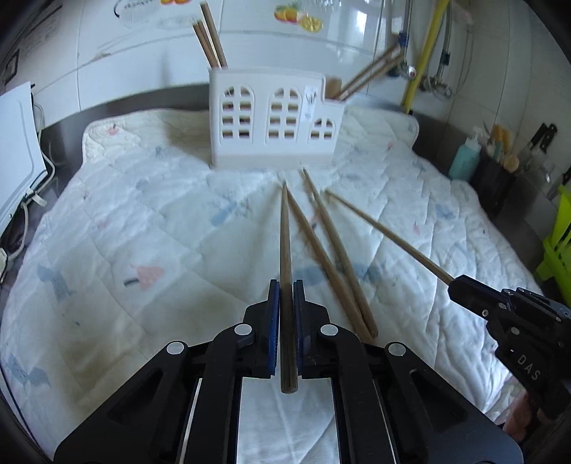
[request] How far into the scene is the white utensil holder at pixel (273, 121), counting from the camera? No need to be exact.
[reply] 26cm from the camera.
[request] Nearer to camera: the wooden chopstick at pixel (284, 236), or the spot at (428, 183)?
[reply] That's the wooden chopstick at pixel (284, 236).
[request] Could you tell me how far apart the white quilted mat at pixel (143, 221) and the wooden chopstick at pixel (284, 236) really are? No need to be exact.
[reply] The distance is about 15cm.
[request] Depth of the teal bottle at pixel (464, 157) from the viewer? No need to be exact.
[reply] I'd estimate 39cm.
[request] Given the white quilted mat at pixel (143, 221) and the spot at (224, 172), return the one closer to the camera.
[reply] Going with the white quilted mat at pixel (143, 221).
